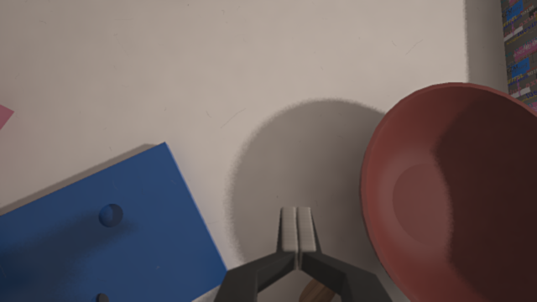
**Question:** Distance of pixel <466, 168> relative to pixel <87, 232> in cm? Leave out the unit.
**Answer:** 27.0

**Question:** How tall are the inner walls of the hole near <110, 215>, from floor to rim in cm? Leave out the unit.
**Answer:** 0.5

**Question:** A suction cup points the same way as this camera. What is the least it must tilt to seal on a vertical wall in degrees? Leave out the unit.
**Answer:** 75

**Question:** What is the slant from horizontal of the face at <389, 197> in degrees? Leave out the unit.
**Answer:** 7

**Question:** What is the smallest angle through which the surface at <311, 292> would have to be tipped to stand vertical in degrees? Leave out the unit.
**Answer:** 0

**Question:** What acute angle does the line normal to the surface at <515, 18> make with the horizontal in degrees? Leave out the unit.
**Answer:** 0

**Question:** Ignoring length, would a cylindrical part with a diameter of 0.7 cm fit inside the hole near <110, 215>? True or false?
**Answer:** True.

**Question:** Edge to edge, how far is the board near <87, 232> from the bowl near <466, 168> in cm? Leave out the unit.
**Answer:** 8.7

